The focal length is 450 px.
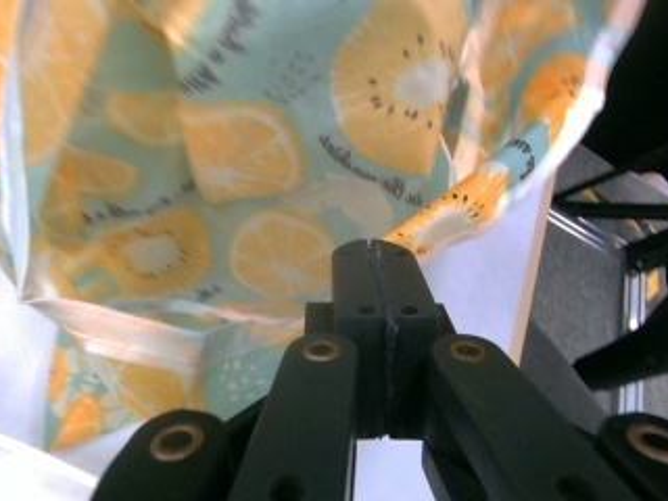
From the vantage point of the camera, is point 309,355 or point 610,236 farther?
point 610,236

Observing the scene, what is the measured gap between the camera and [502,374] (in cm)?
6.6

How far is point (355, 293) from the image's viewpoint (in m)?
0.087

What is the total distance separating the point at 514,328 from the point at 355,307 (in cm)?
30.8

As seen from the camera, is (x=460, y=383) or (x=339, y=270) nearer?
(x=460, y=383)

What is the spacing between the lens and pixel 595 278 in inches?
55.65

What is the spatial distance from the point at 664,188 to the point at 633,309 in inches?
19.86

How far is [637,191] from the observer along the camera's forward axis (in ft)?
5.331

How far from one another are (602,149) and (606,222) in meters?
0.243

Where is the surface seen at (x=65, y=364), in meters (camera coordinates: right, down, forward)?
(-0.136, 0.058, 0.225)

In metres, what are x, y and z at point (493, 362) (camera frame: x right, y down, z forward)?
(0.024, 0.017, 0.069)

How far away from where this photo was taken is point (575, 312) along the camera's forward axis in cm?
133.9

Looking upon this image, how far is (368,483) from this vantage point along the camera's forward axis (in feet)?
0.887

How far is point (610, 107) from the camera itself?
1.330 meters

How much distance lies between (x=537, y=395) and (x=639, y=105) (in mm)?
1527

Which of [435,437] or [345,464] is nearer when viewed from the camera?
[345,464]

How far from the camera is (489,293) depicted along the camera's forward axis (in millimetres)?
356

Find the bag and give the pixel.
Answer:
(239, 157)
